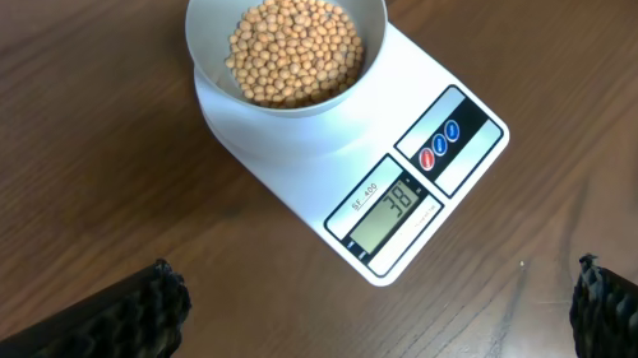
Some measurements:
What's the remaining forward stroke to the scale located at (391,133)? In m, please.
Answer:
0.200m
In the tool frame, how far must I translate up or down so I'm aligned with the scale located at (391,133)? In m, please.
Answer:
Down 0.052m
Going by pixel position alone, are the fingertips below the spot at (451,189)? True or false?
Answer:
True
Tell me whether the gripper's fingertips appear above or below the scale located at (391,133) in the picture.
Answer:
Below
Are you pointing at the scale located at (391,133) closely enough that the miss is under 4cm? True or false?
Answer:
False
